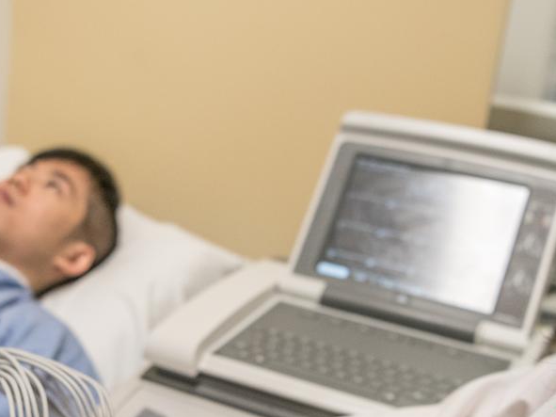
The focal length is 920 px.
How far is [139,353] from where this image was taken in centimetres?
161

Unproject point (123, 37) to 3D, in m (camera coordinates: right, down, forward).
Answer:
(-0.33, -0.37, 1.98)

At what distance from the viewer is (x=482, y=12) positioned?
1690 millimetres

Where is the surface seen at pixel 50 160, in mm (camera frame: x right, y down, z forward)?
(-451, -95, 1795)

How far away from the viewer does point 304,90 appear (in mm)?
1850

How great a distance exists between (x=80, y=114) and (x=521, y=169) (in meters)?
1.01

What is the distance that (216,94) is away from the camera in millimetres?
1922

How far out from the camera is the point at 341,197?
158cm

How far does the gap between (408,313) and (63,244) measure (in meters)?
0.66

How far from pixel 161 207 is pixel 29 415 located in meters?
1.28

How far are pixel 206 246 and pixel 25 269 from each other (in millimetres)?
388

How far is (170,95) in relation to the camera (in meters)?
1.96

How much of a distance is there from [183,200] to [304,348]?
771 mm

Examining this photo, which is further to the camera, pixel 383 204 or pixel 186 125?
pixel 186 125

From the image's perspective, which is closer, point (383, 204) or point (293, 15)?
point (383, 204)

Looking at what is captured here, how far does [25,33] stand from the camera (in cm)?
207

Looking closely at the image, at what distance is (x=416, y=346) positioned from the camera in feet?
4.52

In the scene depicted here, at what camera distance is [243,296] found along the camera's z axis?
1434 millimetres

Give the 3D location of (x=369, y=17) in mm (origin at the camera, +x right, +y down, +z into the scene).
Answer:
(173, -365, 1773)

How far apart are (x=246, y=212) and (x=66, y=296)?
45 cm
